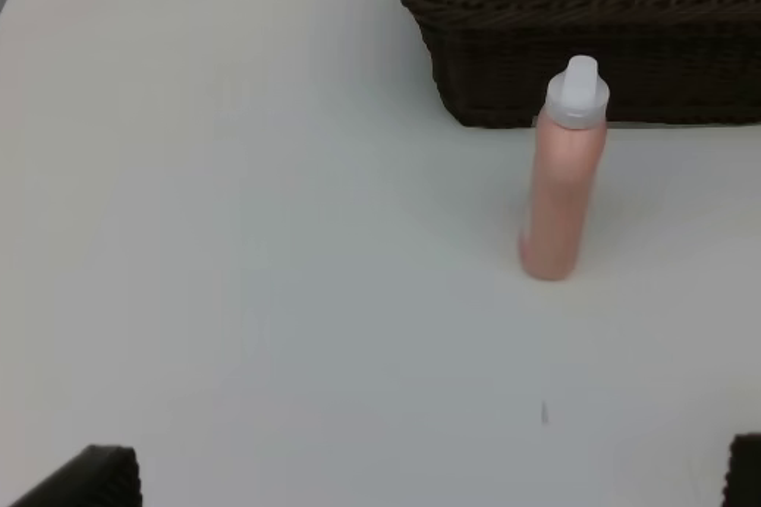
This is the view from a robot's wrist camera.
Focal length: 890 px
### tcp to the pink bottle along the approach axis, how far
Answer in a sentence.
The along-axis distance from the fingertips to the pink bottle works out to 286 millimeters.

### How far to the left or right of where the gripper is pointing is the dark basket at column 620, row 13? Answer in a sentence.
With respect to the gripper tips, the lateral displacement of the dark basket is 108 millimeters to the right.

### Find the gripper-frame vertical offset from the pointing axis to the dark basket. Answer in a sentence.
On the wrist cam picture, the dark basket is away from where the fingers aim, vertically, by 8 millimeters up.

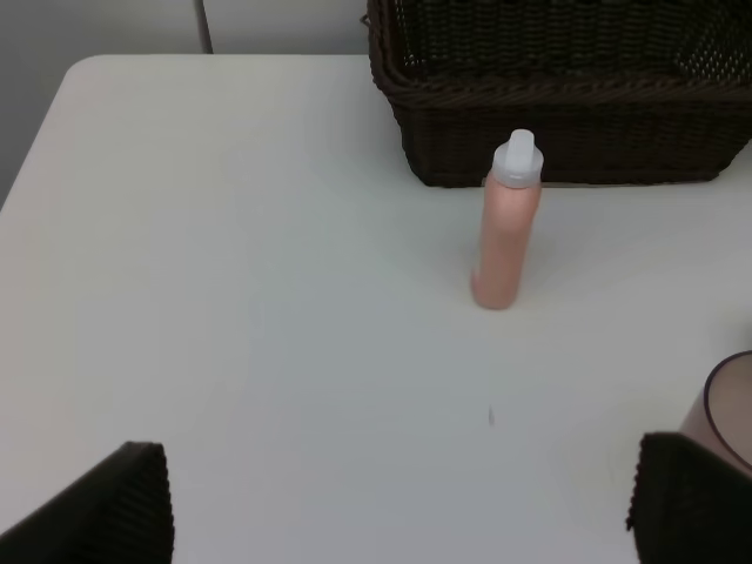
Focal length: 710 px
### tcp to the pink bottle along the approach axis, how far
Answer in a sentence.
The along-axis distance from the fingertips to the pink bottle works out to 288 millimeters.

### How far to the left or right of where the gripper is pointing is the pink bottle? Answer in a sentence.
With respect to the gripper tips, the lateral displacement of the pink bottle is 72 millimeters to the right.

